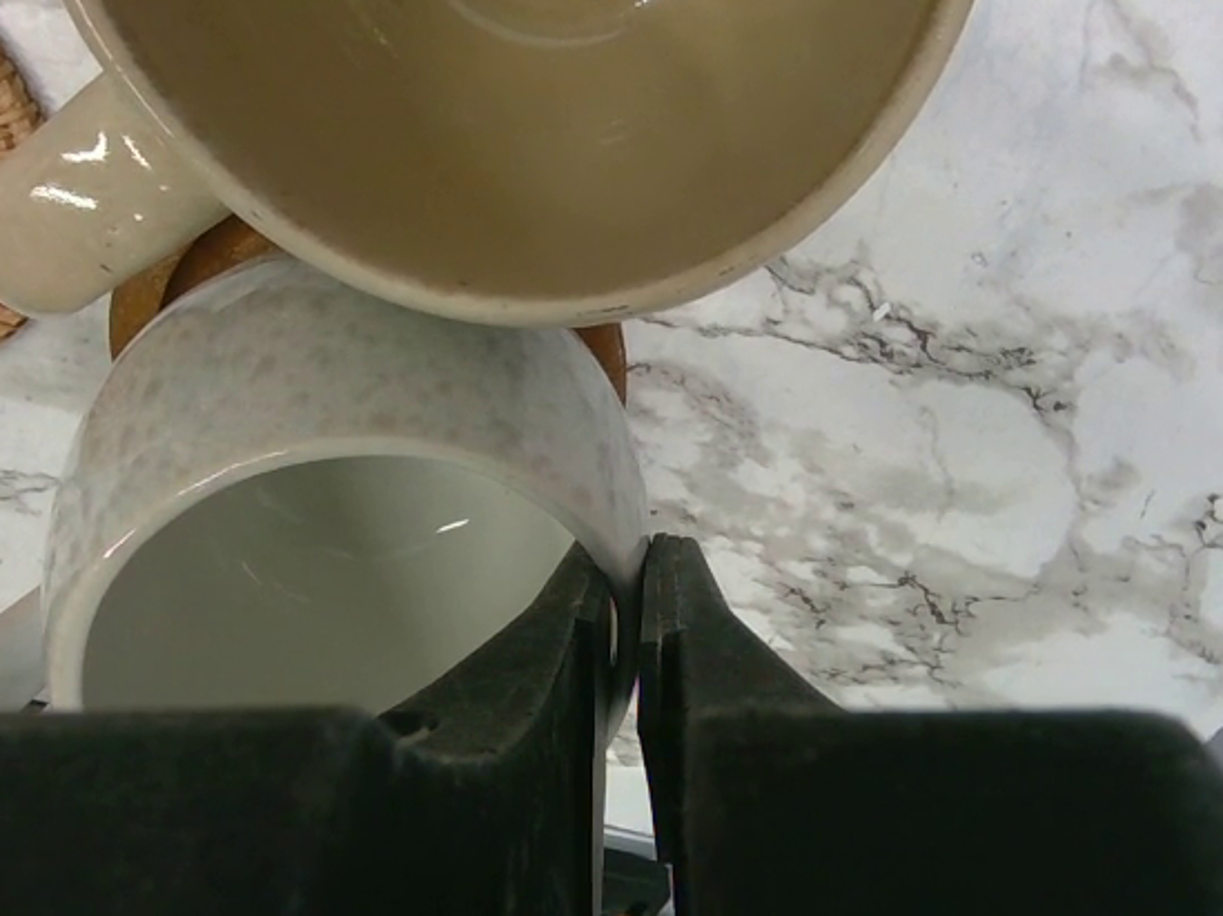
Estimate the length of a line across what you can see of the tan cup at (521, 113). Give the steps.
Real size ≈ 8.9 cm
Endpoints: (61, 113), (914, 113)
Size in the image = 914 - 61 = 853 px
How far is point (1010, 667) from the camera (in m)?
0.286
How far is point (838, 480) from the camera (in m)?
0.236
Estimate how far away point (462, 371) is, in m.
0.116
